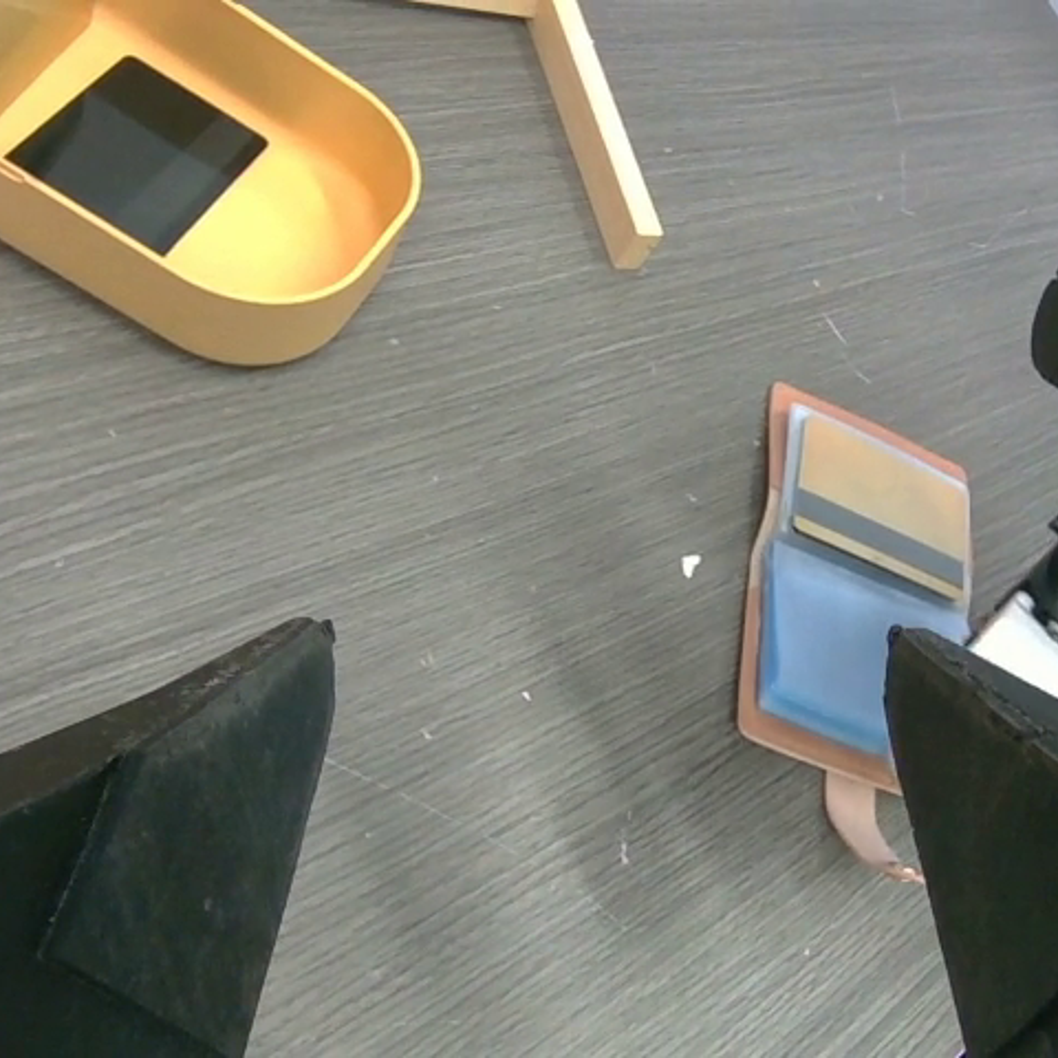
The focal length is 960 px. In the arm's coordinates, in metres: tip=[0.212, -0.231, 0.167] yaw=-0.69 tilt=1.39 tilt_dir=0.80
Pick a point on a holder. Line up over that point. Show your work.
Holder: at (230, 247)
Spot straight below the gripper: (382, 828)
Gap right in the image ≈ -0.076 m
Gap up in the image ≈ 0.176 m
Image right, in the arm's axes = (cos(yaw), sin(yaw)) = (cos(-0.69), sin(-0.69)) = (0.771, -0.637)
Image up, in the arm's axes = (-sin(yaw), cos(yaw)) = (0.637, 0.771)
Move = gap right × image right + gap up × image up = -0.076 × (0.771, -0.637) + 0.176 × (0.637, 0.771) = (0.054, 0.184) m
New position = tip + move = (0.212, -0.231) + (0.054, 0.184) = (0.266, -0.047) m
Length of the move = √(0.054² + 0.184²) = 0.192 m
Lined up before moving (within 0.02 m)? 0.192 ≥ 0.02, so no
